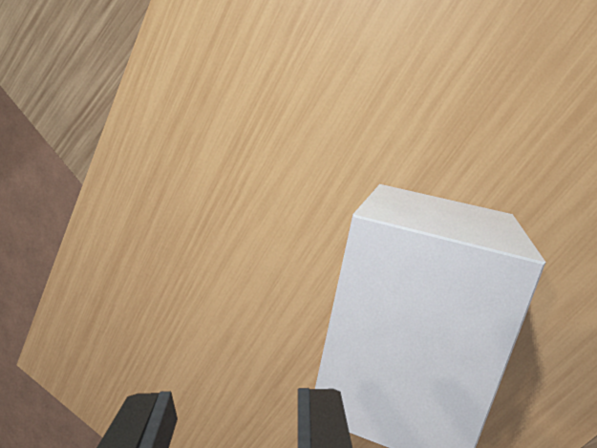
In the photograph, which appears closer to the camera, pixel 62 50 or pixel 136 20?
pixel 136 20

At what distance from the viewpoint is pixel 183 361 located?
318 millimetres

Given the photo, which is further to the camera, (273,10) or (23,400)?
(23,400)

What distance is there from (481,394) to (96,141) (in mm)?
280

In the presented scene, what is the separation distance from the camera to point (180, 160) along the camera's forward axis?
27.7 cm

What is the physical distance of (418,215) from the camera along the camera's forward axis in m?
0.184

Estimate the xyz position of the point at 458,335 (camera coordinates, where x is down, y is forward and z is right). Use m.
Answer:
(0.044, 0.165, 0.062)

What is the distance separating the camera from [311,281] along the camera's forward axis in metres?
0.268

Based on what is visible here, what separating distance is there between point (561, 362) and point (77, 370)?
0.358 m

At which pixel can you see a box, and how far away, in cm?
[426,319], 16.8 cm

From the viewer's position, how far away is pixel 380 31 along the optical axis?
22.1 centimetres

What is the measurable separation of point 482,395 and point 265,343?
15.7 centimetres

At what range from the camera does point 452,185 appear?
0.228 metres

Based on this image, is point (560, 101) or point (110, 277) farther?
point (110, 277)

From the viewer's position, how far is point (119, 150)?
29.0 centimetres

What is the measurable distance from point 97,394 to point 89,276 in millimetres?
109

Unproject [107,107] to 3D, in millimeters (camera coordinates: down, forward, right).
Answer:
(-79, 288, -130)

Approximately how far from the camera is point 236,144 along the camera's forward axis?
262 mm
